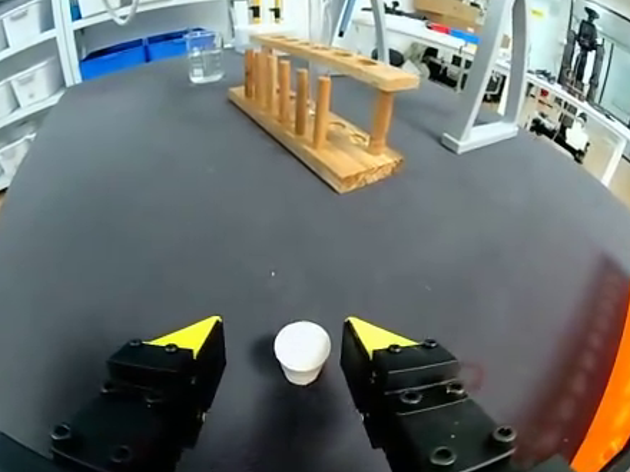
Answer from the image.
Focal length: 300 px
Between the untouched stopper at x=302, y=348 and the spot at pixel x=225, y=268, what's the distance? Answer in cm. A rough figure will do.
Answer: ~8cm
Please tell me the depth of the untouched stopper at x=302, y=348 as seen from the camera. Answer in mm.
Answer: Approximately 109mm.
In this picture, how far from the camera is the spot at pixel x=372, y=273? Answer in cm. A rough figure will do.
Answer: I'd estimate 17cm.
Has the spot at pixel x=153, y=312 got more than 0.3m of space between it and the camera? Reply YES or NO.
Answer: NO
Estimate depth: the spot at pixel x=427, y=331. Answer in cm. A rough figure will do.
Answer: I'd estimate 15cm.
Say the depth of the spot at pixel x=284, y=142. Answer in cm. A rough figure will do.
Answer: Approximately 27cm.
